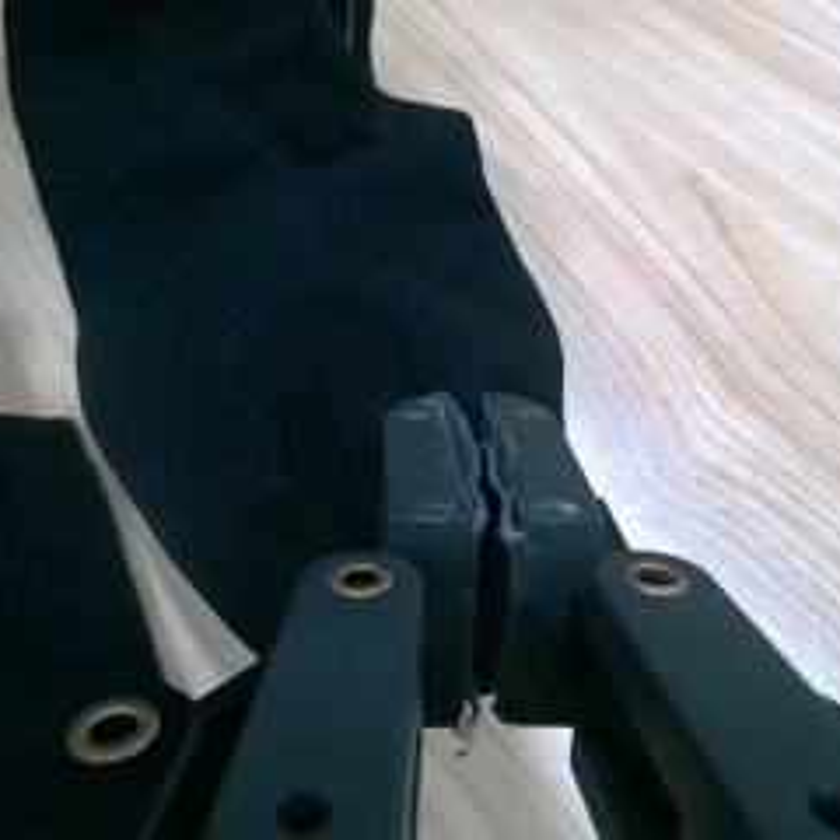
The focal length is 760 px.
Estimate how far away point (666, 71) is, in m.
0.187
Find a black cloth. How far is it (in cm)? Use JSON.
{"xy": [302, 288], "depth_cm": 14.3}
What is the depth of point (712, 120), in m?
0.178
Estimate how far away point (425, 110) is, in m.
0.178
